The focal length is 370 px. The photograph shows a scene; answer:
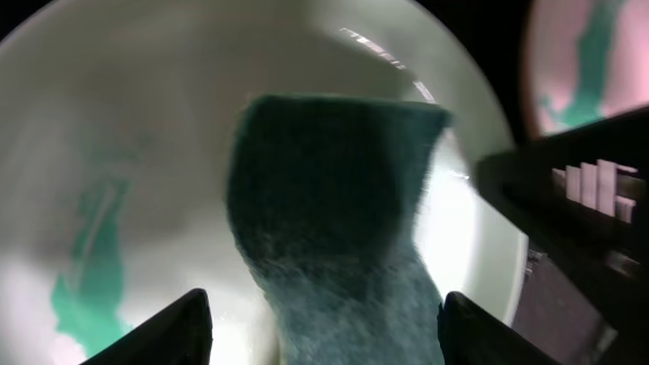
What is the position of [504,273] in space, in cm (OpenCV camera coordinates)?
(7.4, 3.7, 14.9)

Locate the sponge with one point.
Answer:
(335, 204)

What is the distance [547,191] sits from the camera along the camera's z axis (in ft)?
0.36

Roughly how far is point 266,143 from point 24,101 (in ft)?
0.20

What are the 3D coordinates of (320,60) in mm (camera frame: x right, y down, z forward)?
(-1, -41, 123)

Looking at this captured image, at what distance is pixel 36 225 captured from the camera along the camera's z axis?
0.10 m

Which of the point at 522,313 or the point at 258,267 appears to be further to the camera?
the point at 522,313

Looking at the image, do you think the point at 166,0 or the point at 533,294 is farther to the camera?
the point at 533,294

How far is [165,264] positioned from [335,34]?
9.3cm

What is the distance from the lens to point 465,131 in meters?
0.14

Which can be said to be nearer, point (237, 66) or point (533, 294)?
point (237, 66)

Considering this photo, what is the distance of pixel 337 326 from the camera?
11.6cm

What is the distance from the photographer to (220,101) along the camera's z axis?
0.383 feet

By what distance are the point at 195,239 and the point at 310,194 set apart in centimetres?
4.1

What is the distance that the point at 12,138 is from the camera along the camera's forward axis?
92mm

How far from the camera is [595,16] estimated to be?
0.15 m

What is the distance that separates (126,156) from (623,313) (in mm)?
140

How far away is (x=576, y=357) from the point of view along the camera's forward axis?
18.6cm
